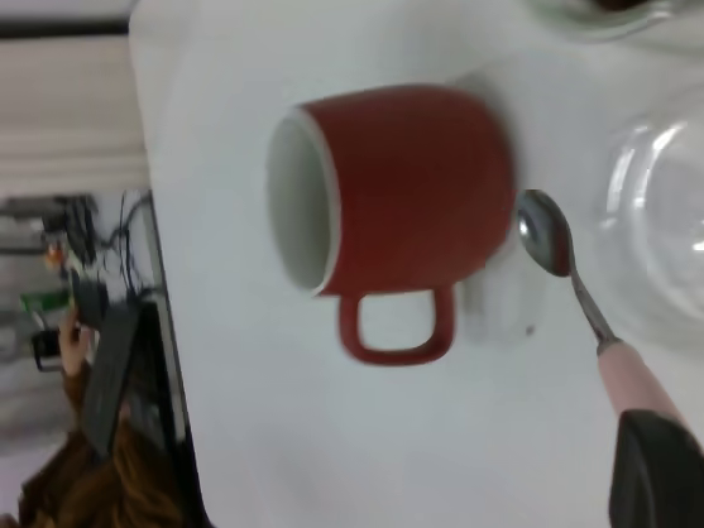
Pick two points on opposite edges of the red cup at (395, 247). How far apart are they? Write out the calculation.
Actual size ≈ 12.3 cm
Edges: (383, 87), (404, 364)
Apparent size = √((404 - 383)² + (364 - 87)²) = 278 px
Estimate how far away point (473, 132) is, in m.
0.32
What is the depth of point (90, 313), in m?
2.00
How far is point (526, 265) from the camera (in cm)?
33.8
